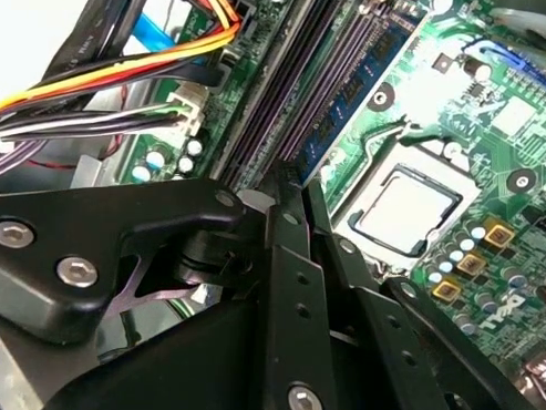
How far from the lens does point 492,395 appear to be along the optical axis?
0.094 meters

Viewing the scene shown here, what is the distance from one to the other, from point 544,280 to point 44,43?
259 millimetres

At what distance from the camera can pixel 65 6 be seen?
7.09 inches

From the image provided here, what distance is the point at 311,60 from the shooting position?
167 mm

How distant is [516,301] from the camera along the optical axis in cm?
22.7

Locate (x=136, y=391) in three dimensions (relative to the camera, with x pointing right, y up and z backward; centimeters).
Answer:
(-2.0, -2.7, -6.2)

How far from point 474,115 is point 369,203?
5.5 centimetres

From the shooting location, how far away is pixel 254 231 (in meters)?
0.122

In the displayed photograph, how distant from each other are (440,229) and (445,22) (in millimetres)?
87

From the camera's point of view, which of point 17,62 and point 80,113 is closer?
point 80,113

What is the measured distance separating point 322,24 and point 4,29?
5.34 inches

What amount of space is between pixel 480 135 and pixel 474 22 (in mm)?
45

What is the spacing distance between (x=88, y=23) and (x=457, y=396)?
130 millimetres

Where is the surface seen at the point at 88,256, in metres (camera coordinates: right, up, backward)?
(-0.033, -0.009, -0.076)

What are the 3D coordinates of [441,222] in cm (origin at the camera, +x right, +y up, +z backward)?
(7.6, -0.8, -19.9)

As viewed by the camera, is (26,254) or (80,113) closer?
(26,254)

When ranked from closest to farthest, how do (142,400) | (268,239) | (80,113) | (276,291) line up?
(142,400) → (276,291) → (268,239) → (80,113)

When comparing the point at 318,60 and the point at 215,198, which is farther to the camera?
the point at 318,60

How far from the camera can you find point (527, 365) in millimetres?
246

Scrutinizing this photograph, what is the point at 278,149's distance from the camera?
0.185m

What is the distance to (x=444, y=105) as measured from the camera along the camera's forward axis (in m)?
0.180

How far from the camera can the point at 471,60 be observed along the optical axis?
6.70 inches

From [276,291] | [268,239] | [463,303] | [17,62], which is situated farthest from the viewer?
[463,303]
